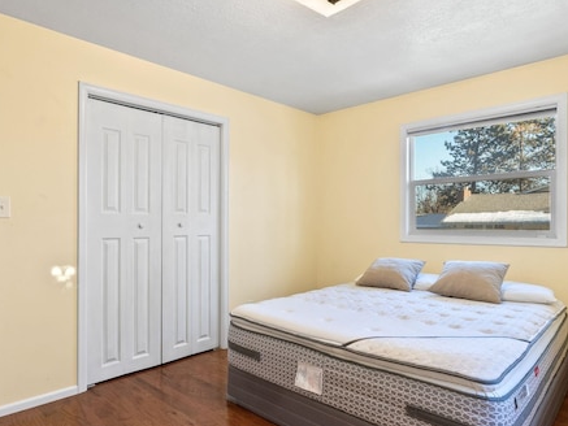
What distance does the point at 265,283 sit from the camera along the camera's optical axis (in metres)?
3.86

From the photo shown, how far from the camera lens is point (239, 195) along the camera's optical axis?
11.9ft

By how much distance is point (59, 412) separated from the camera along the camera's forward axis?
2.13m

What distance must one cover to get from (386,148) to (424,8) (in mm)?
1783

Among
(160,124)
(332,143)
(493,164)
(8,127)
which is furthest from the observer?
(332,143)

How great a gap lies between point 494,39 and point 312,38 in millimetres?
1225

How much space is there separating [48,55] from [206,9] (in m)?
1.07

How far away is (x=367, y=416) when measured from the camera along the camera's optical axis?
1768 millimetres

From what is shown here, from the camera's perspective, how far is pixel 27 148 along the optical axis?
223cm

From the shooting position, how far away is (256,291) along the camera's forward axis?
12.4 ft

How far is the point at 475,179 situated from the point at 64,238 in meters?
3.41

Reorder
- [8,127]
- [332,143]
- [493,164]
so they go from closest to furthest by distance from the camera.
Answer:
1. [8,127]
2. [493,164]
3. [332,143]

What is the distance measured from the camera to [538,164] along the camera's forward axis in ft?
11.0

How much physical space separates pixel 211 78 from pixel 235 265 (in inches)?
66.8

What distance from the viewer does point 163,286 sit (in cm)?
299

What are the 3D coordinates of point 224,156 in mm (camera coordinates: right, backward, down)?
(-557, -3454, -511)

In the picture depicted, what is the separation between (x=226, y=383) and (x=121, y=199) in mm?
1521

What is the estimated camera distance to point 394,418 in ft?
5.54

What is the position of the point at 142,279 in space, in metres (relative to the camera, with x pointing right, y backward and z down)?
(-1.11, -2.85, 0.52)

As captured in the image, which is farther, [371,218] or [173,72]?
[371,218]

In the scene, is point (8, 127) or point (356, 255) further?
point (356, 255)

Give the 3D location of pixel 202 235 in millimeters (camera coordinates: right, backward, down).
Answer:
(-732, -3302, 204)
